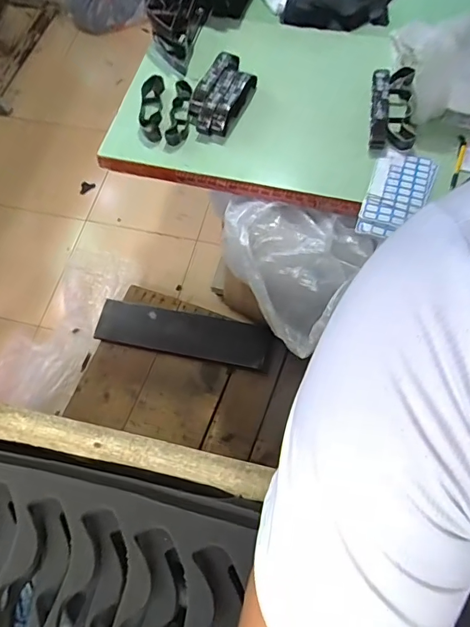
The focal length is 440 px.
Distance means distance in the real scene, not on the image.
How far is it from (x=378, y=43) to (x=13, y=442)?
1140mm

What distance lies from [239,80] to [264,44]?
0.157m

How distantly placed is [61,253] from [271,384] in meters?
1.078

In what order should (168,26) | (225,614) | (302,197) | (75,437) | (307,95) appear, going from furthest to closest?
(307,95) → (168,26) → (302,197) → (75,437) → (225,614)

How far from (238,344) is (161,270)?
0.604 meters

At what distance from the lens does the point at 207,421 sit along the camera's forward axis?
139.9 cm

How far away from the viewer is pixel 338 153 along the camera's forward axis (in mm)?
1413

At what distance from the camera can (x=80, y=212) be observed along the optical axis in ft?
6.229

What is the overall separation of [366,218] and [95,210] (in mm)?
1338

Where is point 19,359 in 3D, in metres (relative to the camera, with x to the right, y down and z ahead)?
(-0.767, 0.165, 1.552)

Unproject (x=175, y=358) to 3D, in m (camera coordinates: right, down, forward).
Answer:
(-0.202, 0.153, 1.489)

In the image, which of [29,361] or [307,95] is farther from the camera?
[29,361]

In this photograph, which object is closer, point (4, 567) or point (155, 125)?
point (4, 567)

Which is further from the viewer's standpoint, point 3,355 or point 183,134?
point 3,355

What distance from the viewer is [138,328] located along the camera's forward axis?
60.48 inches

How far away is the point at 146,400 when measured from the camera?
1417mm

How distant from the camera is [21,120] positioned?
2.161 meters

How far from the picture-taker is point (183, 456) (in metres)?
0.459

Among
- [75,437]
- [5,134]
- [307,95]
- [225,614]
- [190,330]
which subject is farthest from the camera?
[5,134]

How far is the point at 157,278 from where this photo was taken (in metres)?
1.872

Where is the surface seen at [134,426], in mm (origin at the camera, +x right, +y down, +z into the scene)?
(-326, 368, 1417)

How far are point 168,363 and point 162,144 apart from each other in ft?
2.393

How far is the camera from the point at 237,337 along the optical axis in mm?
1490
